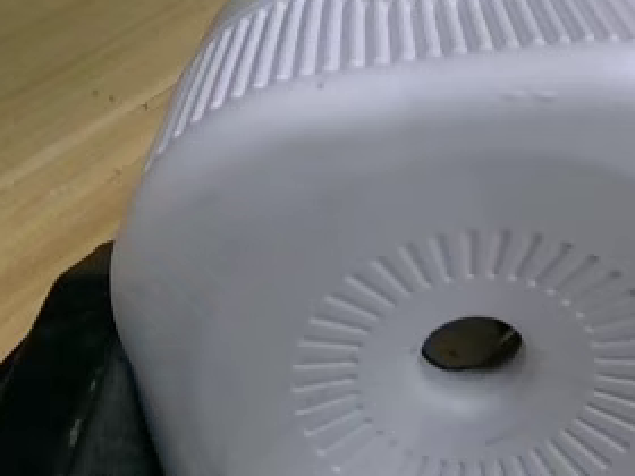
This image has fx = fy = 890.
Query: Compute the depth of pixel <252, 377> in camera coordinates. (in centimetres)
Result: approximately 7.4cm
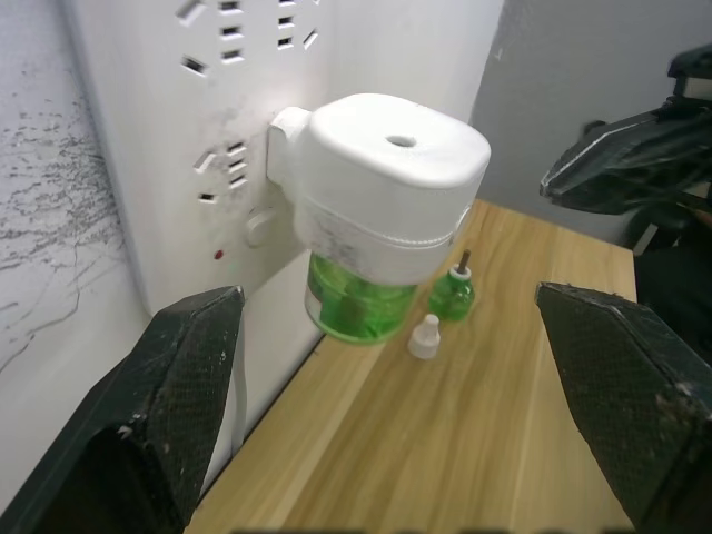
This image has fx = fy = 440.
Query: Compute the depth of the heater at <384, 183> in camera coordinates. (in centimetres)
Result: approximately 12.2cm
